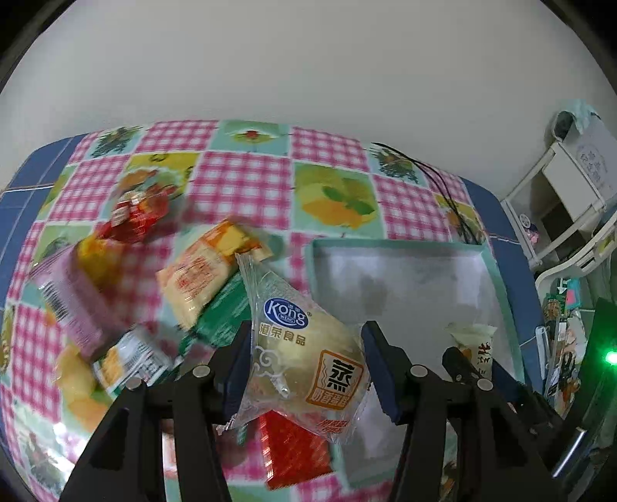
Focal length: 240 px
Given 100 mm, is the box at (498, 285) nearer the camera than that? (Y/N)
N.
For the red packet at (293, 452) and the point at (302, 384), whose distance to the camera is larger? Answer in a sentence.
The red packet at (293, 452) is further away.
From where this photo was taken, how far away is the checked tablecloth at (247, 181) (millimetres)? Tell me briefly.
276 mm.
Which one is more distant from the lens: the point at (144, 284) or the point at (123, 353)? Answer in a sentence.
The more distant is the point at (144, 284).
camera to the point at (367, 350) distance pls
Report lengths in millimetres. Answer in a sentence.
Its depth is about 106 mm.
Give me the range from the camera to the point at (492, 181). Report lengths in millimetres. Answer in a sentence.
I'd estimate 462 mm.
Report the depth value at the point at (290, 156). Report lengths in millimetres. Tell me briefly.
Approximately 316 mm.
